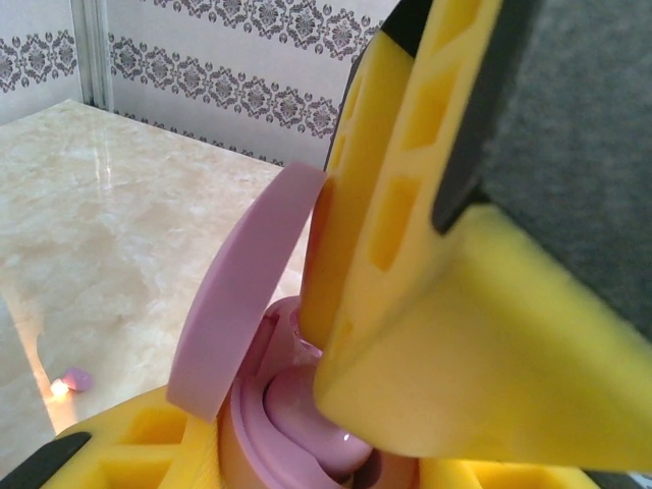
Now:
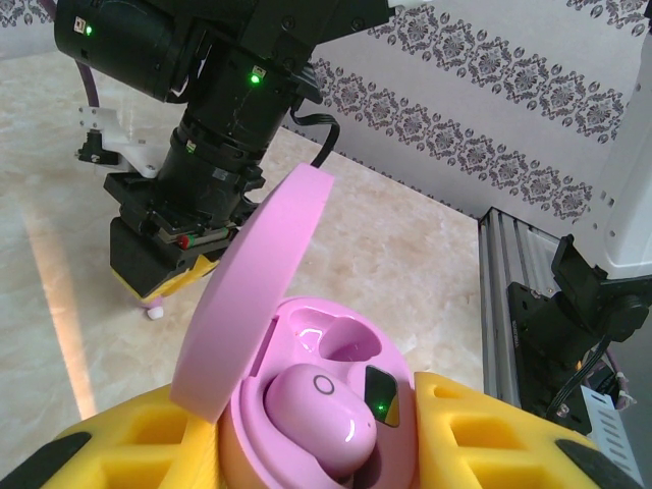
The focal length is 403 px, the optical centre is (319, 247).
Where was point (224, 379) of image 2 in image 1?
moved
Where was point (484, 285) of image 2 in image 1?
hidden
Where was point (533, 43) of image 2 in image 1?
hidden
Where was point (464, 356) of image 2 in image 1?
hidden
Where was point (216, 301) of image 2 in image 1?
moved
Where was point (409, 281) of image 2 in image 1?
hidden
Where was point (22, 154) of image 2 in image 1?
out of view
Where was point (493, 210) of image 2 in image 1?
hidden
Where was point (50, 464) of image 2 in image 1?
on the gripper
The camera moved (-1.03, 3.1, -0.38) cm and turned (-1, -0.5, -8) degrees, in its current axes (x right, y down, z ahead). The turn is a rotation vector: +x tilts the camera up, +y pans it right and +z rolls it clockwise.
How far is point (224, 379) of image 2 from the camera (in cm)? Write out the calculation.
Same point in image 1: it moved, so can't triangulate
Depth: about 6.3 cm
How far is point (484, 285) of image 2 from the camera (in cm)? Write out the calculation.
Same point in image 1: hidden, so can't triangulate
Depth: about 53.1 cm
